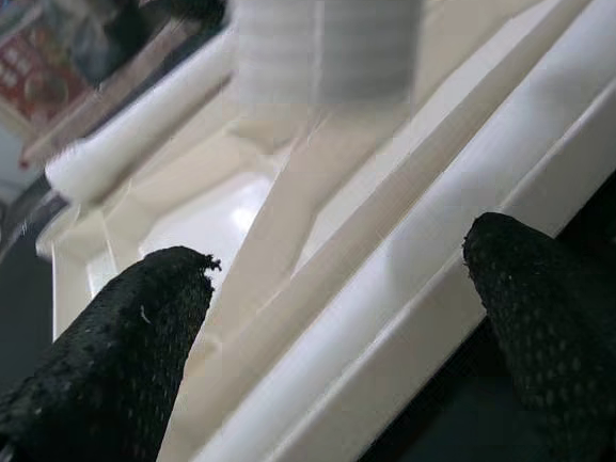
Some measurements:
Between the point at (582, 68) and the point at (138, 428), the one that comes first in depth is the point at (138, 428).
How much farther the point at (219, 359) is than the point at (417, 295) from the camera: 37 millimetres.
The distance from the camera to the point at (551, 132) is 144 millimetres.
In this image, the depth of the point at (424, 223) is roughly 150 millimetres.
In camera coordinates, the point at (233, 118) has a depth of 373 millimetres.
